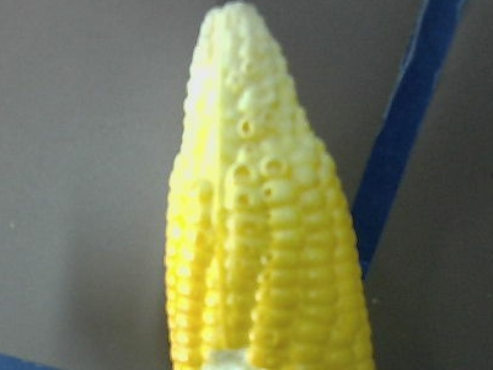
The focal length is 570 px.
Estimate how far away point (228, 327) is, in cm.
11.4
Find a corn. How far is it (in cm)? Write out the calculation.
Location: (272, 347)
Opposite edges: (166, 291), (357, 265)
Size in pixels = sqrt((357 - 166)**2 + (291 - 265)**2) = 193 px
Physical size ~ 4.1 cm
Distance = focal length * physical size / size in pixels = 570 * 4.1 / 193 = 12.1 cm
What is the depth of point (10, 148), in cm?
15.2
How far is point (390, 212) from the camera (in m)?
0.156
